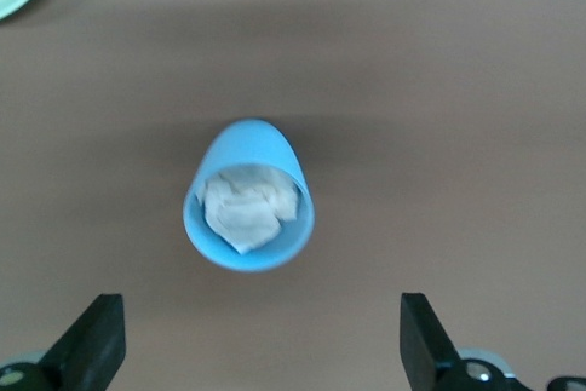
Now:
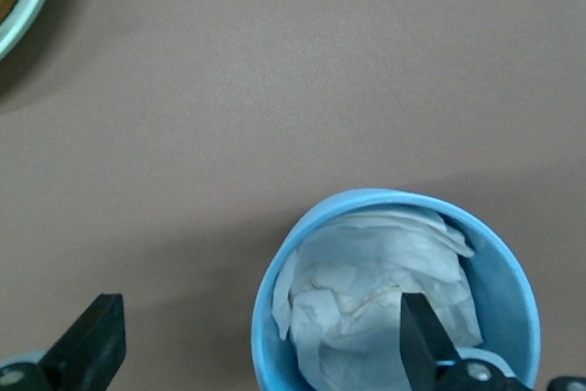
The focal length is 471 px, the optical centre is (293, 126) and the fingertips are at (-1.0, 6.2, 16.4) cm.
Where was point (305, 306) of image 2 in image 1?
[214, 189]
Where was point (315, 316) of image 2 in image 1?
[218, 194]
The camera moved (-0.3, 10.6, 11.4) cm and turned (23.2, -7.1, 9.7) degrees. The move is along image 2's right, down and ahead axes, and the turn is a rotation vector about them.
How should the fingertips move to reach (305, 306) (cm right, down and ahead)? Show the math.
Match in image 1: (214, 189)
Lens distortion: small
Corrected for the turn = (214, 189) rotated by (-23.2, 7.1, -9.7) degrees = (297, 414)
Shift in y = 414 - 306 = 108 px
Pixels from centre = 414 - 126 = 288 px
Depth = (focal length · move down - pixels from centre · move ahead) / shift = (471 · 10.6 - 288 · 11.4) / 108 = (4992.6 - 3283.2) / 108 = 1709.4 / 108 = 15.8 cm
Right of the camera = (x - centre x) · depth / focal length = (305 - 293) · 15.8 / 471 = 0.4 cm
Down from the camera = (y - centre y) · depth / focal length = (306 - 126) · 15.8 / 471 = 6.0 cm
Offset = (right, down, depth) - fingertips = (0.4, 6.0, 15.8) - (-1.0, 6.2, 16.4) = (1.4, -0.2, -0.6) cm
Would the fingertips close on that exact spot? yes
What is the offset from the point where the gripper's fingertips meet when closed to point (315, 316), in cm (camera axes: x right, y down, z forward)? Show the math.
Match in image 1: (218, 194)
Lens distortion: small
Corrected for the turn = (218, 194) rotated by (-23.2, 7.1, -9.7) degrees = (303, 420)
Shift in y = 420 - 316 = 104 px
Pixels from centre = 420 - 126 = 294 px
Depth = (focal length · move down - pixels from centre · move ahead) / shift = (471 · 10.6 - 294 · 11.4) / 104 = (4992.6 - 3351.6) / 104 = 1641 / 104 = 15.8 cm
Right of the camera = (x - centre x) · depth / focal length = (315 - 293) · 15.8 / 471 = 0.7 cm
Down from the camera = (y - centre y) · depth / focal length = (316 - 126) · 15.8 / 471 = 6.4 cm
Offset = (right, down, depth) - fingertips = (0.7, 6.4, 15.8) - (-1.0, 6.2, 16.4) = (1.7, 0.2, -0.6) cm
Would the fingertips close on that exact spot? yes
